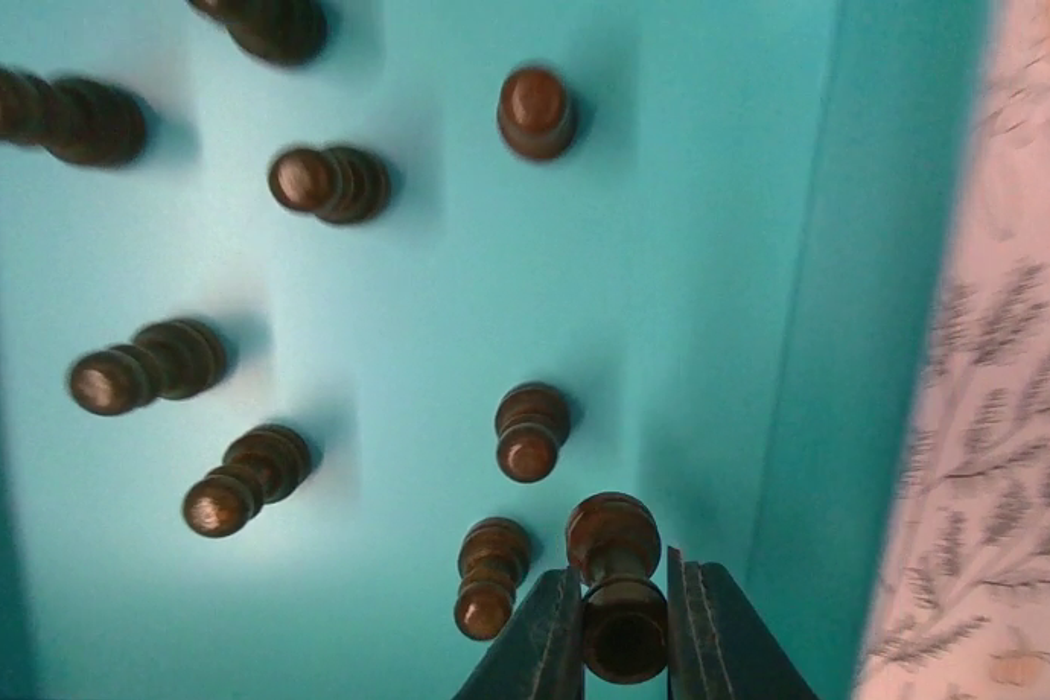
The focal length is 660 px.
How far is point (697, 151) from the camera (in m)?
0.131
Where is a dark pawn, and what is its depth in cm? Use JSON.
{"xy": [169, 365], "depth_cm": 11.8}
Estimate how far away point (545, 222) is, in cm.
13.2
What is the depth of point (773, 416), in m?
0.145
